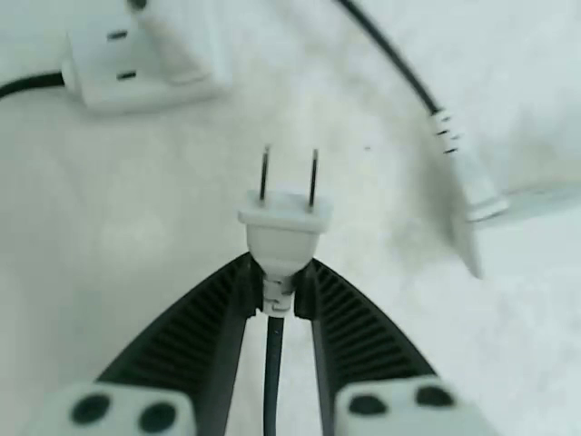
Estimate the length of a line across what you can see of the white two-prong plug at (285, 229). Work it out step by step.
Real size ≈ 2.5 cm
Opposite edges: (240, 210), (316, 243)
Size in pixels = √((316 - 240)² + (243 - 210)²) = 83 px
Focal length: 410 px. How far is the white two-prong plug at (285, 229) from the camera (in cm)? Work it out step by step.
Depth = focal length · real size / size in pixels = 410 · 2.5 / 83 = 12.3 cm
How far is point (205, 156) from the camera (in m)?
0.157
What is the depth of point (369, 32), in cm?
14.3
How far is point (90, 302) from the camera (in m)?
0.175
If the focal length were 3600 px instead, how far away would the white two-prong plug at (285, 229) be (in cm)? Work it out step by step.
Depth = focal length · real size / size in pixels = 3600 · 2.5 / 83 = 108.4 cm
